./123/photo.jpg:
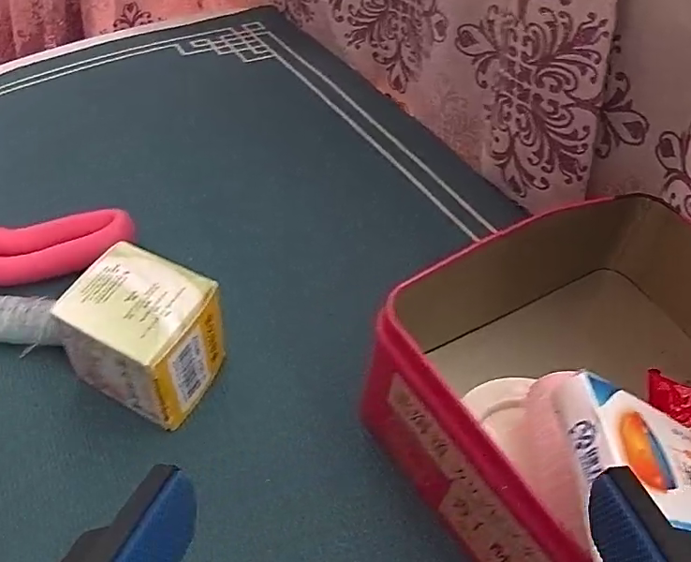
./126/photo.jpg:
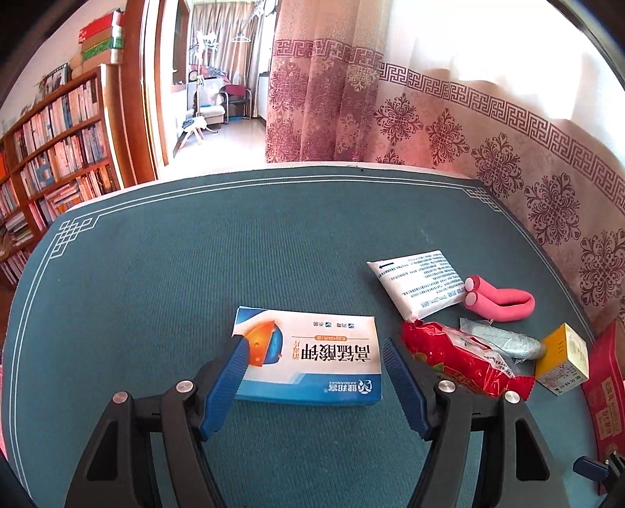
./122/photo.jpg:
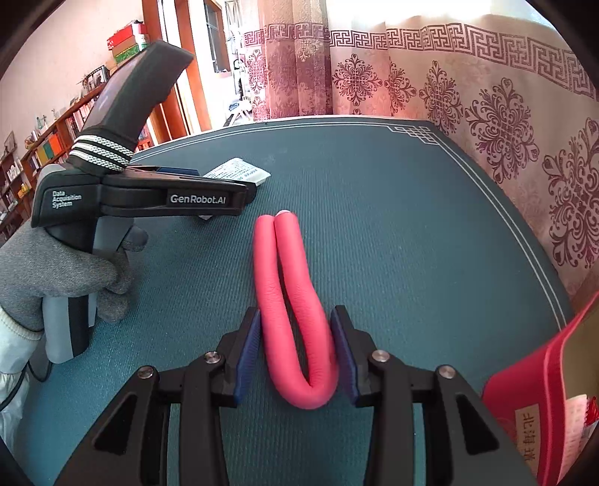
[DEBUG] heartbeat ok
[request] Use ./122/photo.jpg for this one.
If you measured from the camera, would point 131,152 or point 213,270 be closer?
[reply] Point 131,152
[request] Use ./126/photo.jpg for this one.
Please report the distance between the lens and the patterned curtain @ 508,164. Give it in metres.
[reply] Around 0.314 m
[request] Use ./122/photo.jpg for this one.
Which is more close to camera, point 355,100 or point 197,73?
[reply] Point 355,100
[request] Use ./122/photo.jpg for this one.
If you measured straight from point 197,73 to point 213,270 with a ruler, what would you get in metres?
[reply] Around 2.528 m
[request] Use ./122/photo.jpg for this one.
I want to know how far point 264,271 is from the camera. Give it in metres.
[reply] Around 0.131 m
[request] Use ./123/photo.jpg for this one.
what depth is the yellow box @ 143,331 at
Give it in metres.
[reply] Around 0.193 m
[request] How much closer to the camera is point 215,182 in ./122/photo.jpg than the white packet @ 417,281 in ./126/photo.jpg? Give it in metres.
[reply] 0.042 m
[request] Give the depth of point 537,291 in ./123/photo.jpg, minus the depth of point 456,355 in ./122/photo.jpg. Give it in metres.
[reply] 0.173 m
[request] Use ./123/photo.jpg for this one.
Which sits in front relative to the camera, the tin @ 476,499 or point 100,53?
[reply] The tin @ 476,499
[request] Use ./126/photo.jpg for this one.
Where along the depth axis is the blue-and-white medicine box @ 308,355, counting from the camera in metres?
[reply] Around 0.123 m
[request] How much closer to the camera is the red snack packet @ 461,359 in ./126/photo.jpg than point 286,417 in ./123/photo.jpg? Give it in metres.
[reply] 0.104 m
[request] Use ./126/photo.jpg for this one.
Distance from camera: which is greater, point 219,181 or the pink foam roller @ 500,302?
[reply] Point 219,181
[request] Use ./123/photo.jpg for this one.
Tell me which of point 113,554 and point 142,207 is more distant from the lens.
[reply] Point 142,207
